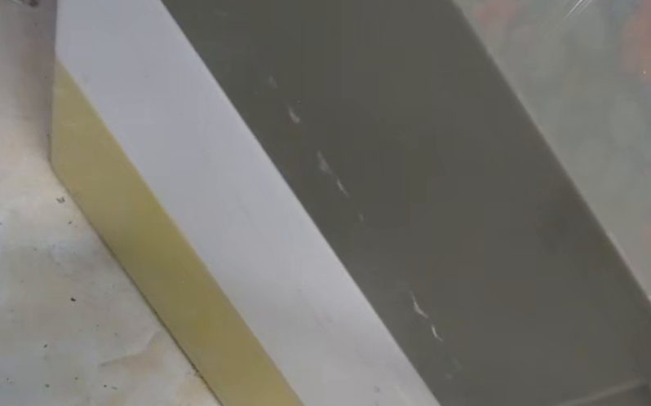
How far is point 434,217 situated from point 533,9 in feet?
0.16

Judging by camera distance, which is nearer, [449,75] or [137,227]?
[449,75]

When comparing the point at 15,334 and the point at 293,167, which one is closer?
the point at 293,167

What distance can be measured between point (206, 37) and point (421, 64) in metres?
0.07

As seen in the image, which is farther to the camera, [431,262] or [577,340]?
[431,262]

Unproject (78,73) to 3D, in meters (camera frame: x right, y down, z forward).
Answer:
(-0.079, -0.039, 0.218)

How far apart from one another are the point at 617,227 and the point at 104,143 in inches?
7.54

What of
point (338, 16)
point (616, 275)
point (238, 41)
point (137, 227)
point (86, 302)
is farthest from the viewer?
point (86, 302)

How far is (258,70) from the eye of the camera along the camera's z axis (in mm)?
141

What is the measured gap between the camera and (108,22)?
18.6 cm

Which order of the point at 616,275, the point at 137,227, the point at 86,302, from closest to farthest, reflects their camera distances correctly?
the point at 616,275 → the point at 137,227 → the point at 86,302

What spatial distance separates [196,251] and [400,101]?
0.12 meters

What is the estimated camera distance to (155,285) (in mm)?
256

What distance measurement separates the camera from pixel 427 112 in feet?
0.35

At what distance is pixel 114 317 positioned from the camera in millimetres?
267

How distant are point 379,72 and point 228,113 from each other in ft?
0.19

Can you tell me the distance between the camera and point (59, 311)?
260 mm

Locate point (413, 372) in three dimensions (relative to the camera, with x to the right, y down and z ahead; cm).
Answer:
(2.3, 4.2, 14.0)

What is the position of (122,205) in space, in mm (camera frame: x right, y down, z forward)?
(-75, 3, 242)

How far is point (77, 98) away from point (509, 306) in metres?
0.18

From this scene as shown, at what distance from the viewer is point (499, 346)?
0.369ft

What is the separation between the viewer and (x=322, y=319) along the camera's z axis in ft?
0.54

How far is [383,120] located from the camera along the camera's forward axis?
115 mm
